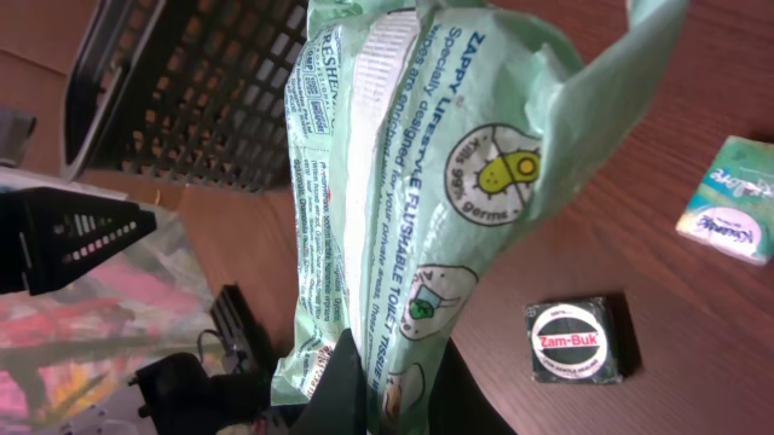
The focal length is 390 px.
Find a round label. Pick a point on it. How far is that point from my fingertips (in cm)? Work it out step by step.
Where the fingertips would meet: at (382, 359), depth ≈ 9.5 cm
Round label: at (492, 164), depth ≈ 6.0 cm
Ahead = object depth - fingertip depth = 6.0 - 9.5 = -3.5 cm
Right of the fingertips ≈ 1.7 cm
Down from the fingertips ≈ -4.3 cm
Straight-line distance = sqrt(ahead^2 + right^2 + down^2) = sqrt((-3.5)^2 + 1.7^2 + (-4.3)^2) = 5.8 cm
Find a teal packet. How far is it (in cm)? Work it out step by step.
Pixel: (727, 219)
Edge pixels: (720, 249), (765, 143)
Apparent span = sqrt((765 - 720)^2 + (249 - 143)^2) = 115 px
Actual span ≈ 7.3 cm
Distance from the camera = focal length * actual span / apparent span = 390 * 7.3 / 115 = 24.8 cm
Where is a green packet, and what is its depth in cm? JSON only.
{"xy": [457, 125], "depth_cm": 6.1}
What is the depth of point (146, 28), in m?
0.378
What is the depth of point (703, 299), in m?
0.278
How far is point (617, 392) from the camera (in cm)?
29.8
